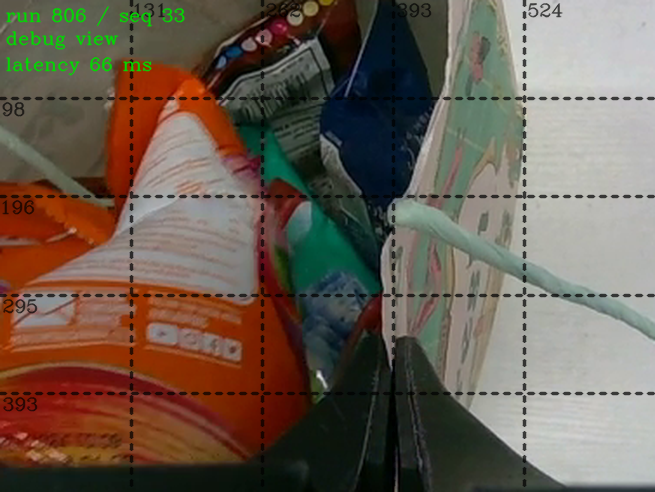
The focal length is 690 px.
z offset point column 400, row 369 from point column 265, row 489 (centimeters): 9
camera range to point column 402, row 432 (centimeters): 9
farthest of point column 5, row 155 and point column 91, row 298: point column 5, row 155
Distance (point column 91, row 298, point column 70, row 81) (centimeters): 15
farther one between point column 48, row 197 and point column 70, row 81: point column 70, row 81
